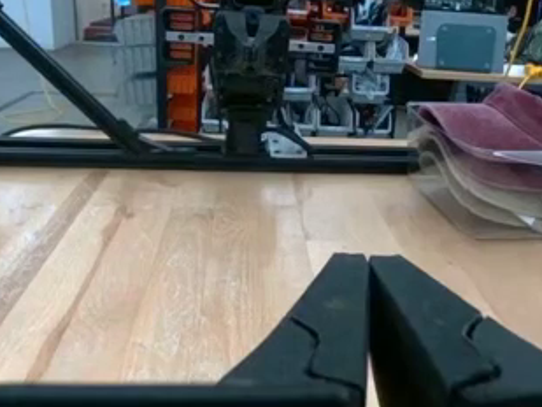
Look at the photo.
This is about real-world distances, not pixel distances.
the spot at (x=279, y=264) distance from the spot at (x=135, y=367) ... 180 millimetres
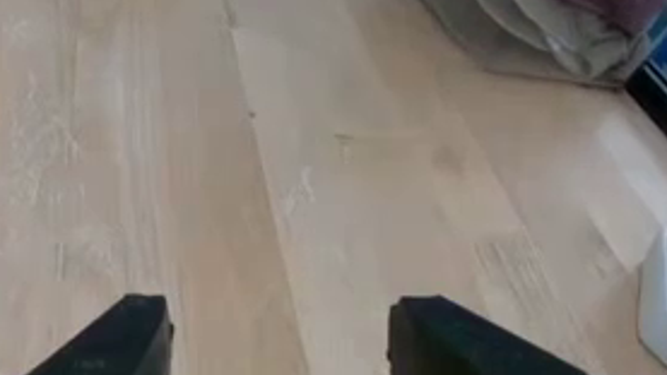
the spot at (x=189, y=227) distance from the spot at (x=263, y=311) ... 53 millimetres
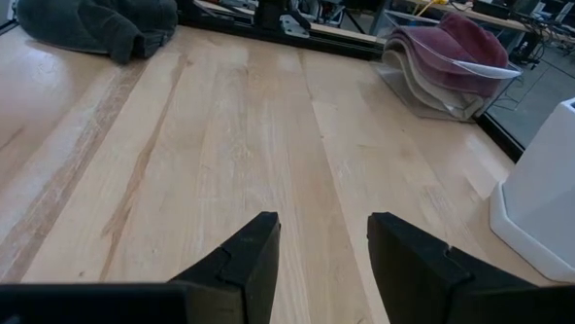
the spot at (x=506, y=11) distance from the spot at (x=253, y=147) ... 2968 millimetres
